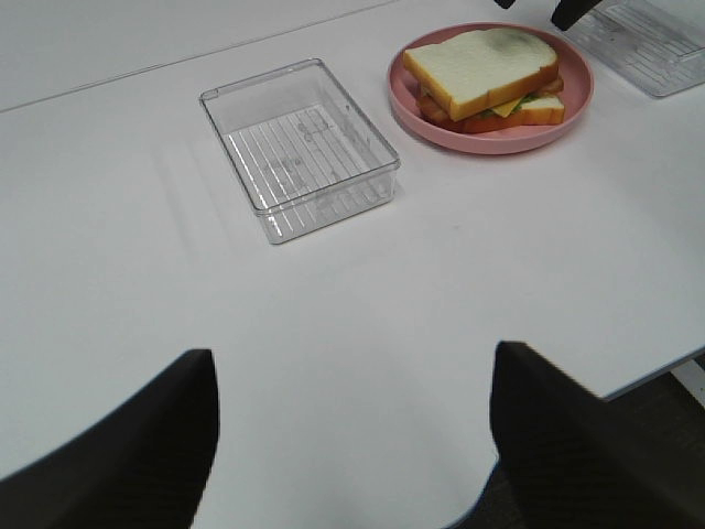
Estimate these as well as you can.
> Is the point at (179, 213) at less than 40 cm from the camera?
no
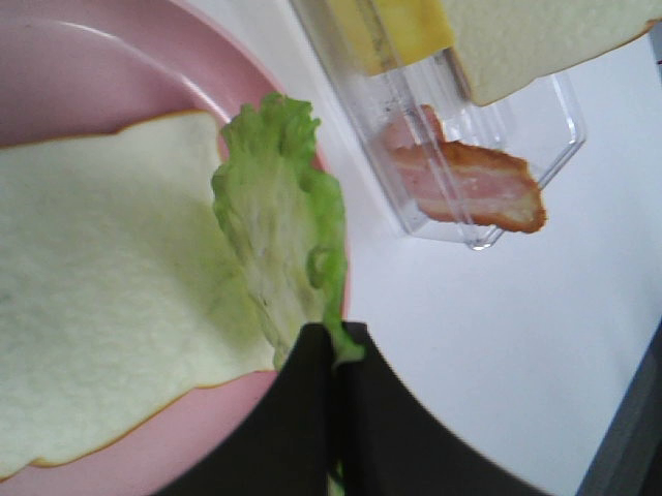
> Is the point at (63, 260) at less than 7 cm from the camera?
no
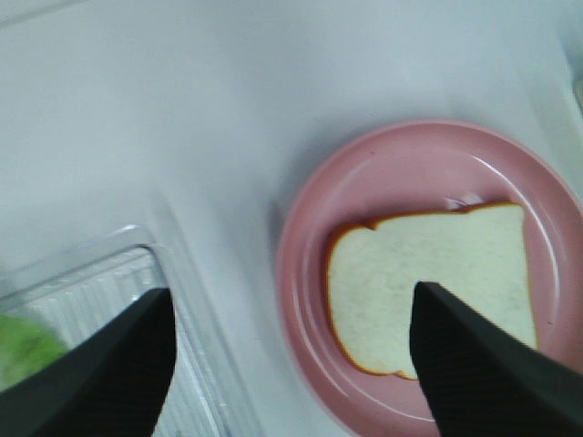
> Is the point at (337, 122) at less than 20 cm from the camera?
no
